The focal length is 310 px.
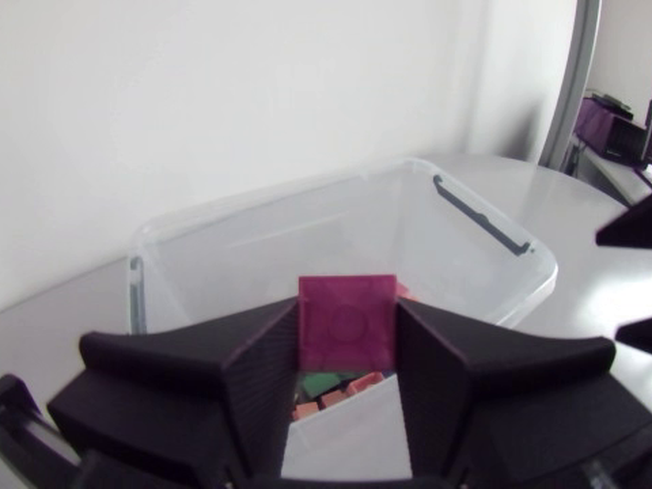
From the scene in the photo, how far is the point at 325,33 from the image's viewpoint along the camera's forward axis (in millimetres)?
412

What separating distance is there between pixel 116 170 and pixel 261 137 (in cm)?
24.0

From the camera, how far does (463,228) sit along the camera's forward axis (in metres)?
0.27

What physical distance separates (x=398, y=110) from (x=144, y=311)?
0.60 meters

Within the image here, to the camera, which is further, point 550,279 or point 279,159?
point 279,159

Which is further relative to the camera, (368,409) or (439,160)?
(439,160)

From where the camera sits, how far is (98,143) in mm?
324

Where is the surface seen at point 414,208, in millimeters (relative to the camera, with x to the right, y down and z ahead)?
(94, -37, 313)

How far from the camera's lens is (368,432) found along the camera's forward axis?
10.18 inches

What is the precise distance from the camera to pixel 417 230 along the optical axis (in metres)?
0.32

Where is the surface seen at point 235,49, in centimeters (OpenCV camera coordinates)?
(-13.4, -27.3, 36.1)

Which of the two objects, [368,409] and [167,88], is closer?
[368,409]

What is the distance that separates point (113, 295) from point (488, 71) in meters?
1.01

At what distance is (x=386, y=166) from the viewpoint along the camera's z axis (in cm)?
28.8

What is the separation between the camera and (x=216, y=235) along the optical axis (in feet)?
0.78

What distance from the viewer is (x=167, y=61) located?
319mm

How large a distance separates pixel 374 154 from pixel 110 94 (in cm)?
52.0

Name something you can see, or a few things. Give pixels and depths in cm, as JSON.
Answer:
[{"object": "pink brick", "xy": [348, 322], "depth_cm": 8.5}]
